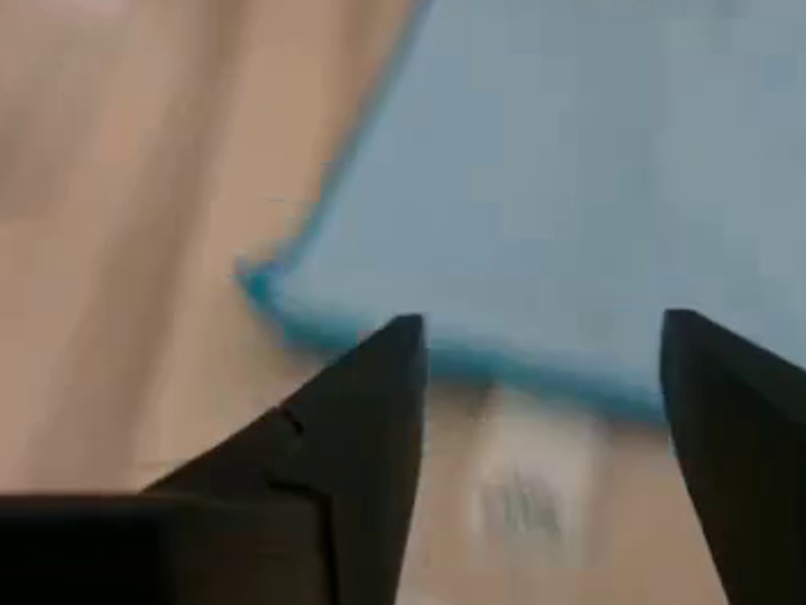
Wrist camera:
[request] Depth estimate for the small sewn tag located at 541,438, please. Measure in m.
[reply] About 0.164 m.
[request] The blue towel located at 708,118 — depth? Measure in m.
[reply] About 0.226 m.
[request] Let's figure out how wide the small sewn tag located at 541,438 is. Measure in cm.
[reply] About 2.5 cm.
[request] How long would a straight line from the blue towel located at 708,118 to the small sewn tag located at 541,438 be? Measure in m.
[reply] About 0.115 m.
